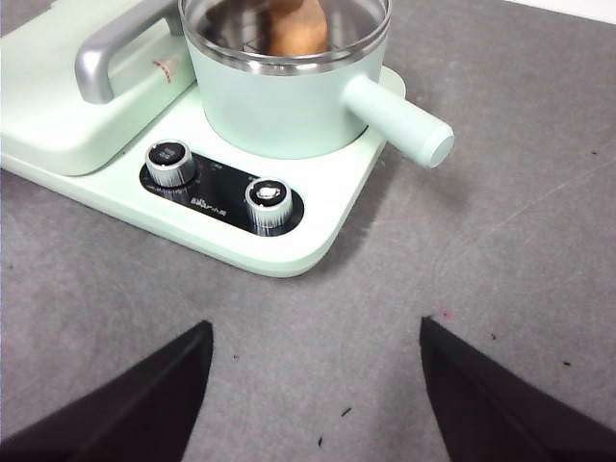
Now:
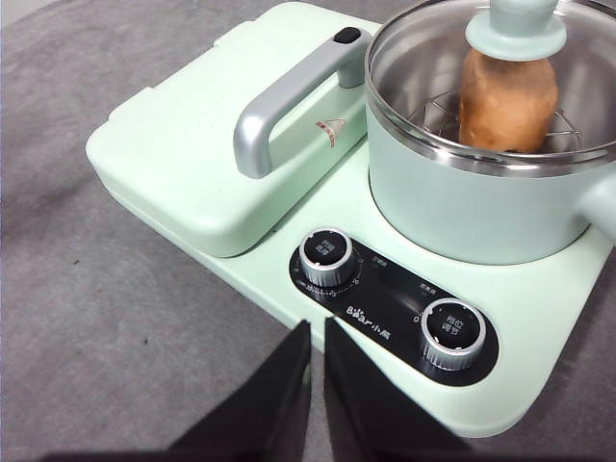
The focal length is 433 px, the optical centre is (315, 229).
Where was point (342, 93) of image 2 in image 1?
[173, 40]
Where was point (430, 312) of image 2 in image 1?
[252, 187]
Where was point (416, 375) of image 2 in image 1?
[250, 236]
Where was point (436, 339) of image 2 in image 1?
[257, 203]
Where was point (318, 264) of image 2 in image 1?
[162, 165]
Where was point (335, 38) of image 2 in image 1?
out of view
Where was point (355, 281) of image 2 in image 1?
[197, 181]
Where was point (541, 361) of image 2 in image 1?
[333, 213]
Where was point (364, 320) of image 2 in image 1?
[205, 206]
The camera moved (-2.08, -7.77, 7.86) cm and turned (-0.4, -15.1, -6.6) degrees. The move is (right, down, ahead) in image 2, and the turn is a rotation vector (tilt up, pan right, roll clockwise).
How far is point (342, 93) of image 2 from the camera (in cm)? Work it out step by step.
Match in image 1: (173, 40)
Lens distortion: small
Corrected for the turn = (173, 40) rotated by (0.4, 15.1, 6.6) degrees = (313, 36)
Parallax in y = 36 - 93 = -57 px
Pixels from centre = 36 - 229 = -193 px
Depth = (focal length · move down - pixels from centre · move ahead) / parallax = (433 · (-7.77) - (-193) · 7.86) / (-57) = (-3364.41 - (-1516.98)) / (-57) = -1847.43 / (-57) = 32.4 cm
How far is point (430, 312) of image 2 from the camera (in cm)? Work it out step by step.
Match in image 1: (252, 187)
Lens distortion: small
Corrected for the turn = (252, 187) rotated by (0.4, 15.1, 6.6) degrees = (372, 184)
Parallax in y = 184 - 312 = -128 px
Pixels from centre = 184 - 229 = -45 px
Depth = (focal length · move down - pixels from centre · move ahead) / parallax = (433 · (-7.77) - (-45) · 7.86) / (-128) = (-3364.41 - (-353.7)) / (-128) = -3010.71 / (-128) = 23.5 cm
